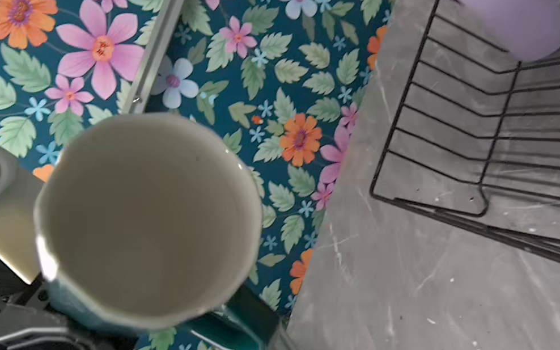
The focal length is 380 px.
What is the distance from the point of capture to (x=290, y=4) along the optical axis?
0.79 m

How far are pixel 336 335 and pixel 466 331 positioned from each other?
0.814ft

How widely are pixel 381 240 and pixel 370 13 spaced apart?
0.52 m

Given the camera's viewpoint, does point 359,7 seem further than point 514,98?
Yes

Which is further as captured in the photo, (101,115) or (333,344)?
(101,115)

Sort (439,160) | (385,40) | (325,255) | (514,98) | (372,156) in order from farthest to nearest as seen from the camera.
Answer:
(385,40) > (325,255) > (372,156) > (439,160) > (514,98)

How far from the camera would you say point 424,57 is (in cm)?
60.2

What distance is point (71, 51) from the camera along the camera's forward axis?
27.34 inches

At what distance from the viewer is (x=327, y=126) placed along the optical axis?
0.84 metres

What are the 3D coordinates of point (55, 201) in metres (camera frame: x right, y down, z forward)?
(-0.078, 0.009, 0.146)

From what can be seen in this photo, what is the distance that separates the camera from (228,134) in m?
0.78

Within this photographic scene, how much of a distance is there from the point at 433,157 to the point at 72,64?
60.8 cm

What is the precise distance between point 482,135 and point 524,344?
0.743 ft

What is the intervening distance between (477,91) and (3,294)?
516 millimetres

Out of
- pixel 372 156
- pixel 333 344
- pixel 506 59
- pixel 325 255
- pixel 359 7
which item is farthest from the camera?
pixel 359 7

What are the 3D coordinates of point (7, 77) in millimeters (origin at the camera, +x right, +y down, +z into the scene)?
(-428, -144, 674)

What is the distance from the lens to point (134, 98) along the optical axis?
696 mm

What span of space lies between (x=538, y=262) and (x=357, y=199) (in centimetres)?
34.8

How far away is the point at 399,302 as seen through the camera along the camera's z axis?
480 millimetres

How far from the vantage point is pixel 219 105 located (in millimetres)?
770

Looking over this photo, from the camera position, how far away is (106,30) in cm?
70.5

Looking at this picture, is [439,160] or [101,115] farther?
[101,115]

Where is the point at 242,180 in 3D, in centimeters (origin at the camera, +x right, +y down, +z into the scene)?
(-1.3, 0.2, 15.7)
